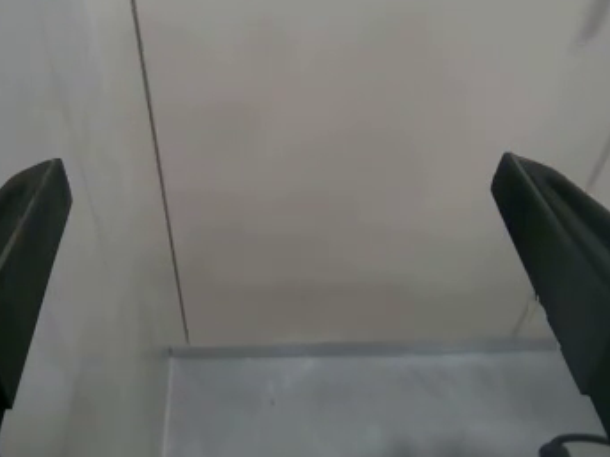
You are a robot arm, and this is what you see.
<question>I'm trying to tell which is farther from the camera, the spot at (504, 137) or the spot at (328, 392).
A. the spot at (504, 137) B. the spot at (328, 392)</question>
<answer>B</answer>
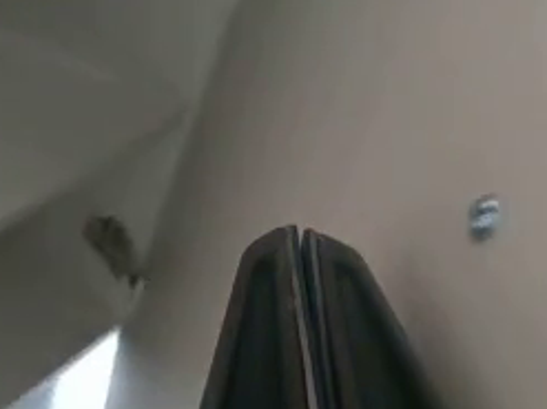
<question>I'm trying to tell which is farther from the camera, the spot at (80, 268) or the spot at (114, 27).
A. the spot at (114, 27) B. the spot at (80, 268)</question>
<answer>B</answer>
